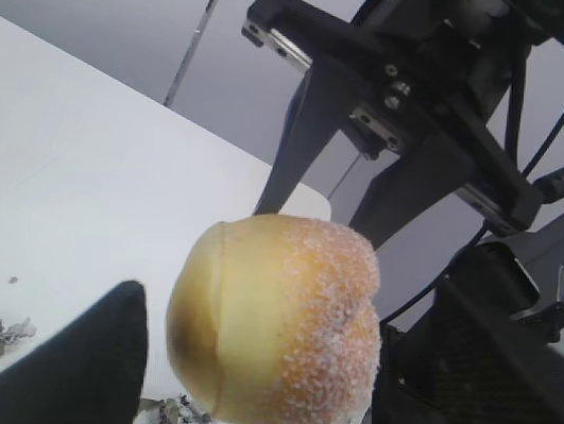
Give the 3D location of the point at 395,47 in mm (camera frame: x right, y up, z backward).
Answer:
(43, 63, -197)

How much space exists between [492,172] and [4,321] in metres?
0.365

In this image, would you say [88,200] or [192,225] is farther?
[192,225]

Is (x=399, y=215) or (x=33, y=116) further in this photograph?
(x=33, y=116)

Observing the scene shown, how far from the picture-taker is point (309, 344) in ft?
0.359

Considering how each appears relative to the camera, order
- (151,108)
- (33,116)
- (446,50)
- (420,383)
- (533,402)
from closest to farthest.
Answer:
(533,402) → (446,50) → (420,383) → (33,116) → (151,108)

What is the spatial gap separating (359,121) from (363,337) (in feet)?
0.391

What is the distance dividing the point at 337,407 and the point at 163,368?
35.6 cm

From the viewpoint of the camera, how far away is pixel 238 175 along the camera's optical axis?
0.713 m

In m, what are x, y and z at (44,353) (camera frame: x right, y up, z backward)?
(-0.039, -0.023, -0.088)

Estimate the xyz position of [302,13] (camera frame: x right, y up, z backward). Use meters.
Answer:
(0.008, 0.077, -0.199)

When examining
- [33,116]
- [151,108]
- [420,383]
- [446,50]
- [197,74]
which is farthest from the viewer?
[197,74]

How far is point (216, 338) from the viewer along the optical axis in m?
0.106

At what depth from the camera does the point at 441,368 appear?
4.49 inches

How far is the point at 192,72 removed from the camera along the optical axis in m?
0.859

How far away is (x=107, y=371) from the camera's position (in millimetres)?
98

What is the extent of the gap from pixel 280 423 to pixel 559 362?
0.055 metres

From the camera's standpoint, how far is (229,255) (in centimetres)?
11.6

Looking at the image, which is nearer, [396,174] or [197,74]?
[396,174]

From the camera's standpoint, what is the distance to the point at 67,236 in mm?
490

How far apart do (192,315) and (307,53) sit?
126mm

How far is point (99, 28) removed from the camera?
81.5 cm

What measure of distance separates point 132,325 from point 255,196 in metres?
0.590
